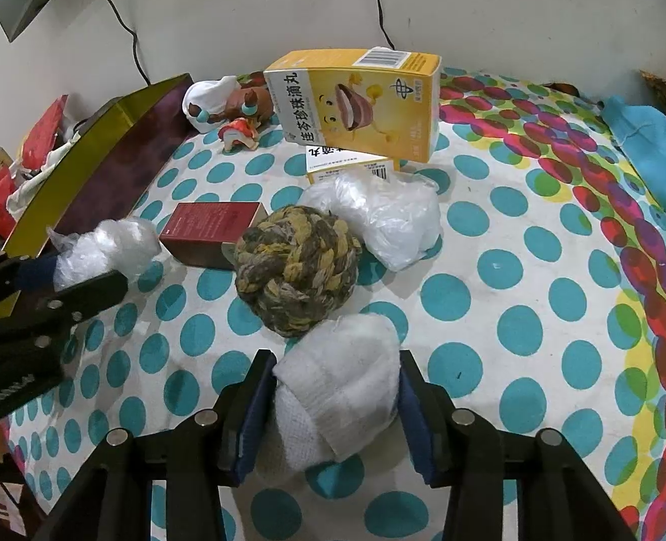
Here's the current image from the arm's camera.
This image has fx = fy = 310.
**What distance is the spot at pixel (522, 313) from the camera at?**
0.125 m

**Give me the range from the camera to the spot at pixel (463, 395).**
0.113 m

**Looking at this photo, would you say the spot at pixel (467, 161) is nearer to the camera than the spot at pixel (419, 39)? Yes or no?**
yes

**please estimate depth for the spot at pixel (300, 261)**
0.109 m

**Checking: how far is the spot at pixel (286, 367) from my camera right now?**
0.095 m

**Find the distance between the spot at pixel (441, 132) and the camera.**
0.200 m

